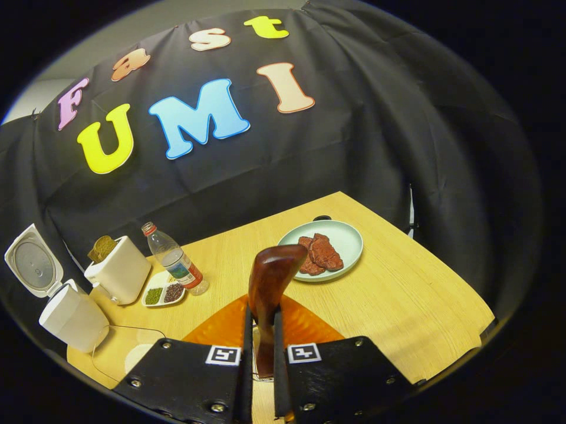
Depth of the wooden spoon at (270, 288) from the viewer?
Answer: Around 0.096 m.
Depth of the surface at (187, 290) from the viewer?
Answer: Around 0.415 m.
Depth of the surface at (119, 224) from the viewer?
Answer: Around 0.632 m.
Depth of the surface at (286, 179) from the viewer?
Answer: Around 0.739 m.
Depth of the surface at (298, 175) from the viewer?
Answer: Around 0.741 m.
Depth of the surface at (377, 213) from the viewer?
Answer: Around 0.797 m.
